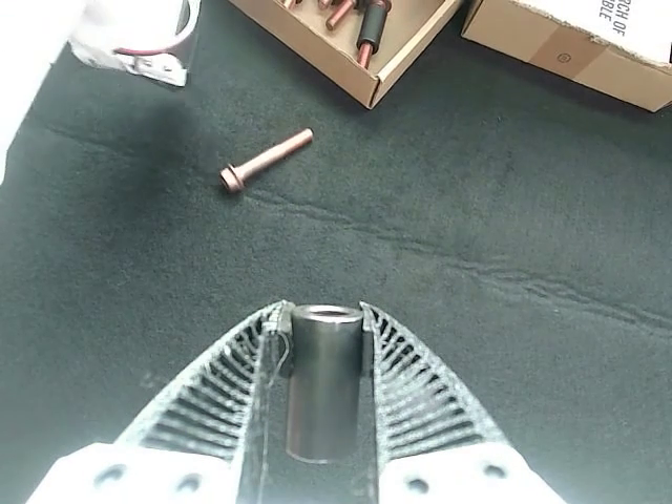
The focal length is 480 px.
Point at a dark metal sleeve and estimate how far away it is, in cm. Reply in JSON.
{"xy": [322, 382], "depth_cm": 12.7}
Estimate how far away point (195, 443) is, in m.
0.09
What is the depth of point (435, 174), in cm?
38.2
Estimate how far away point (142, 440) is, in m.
0.08
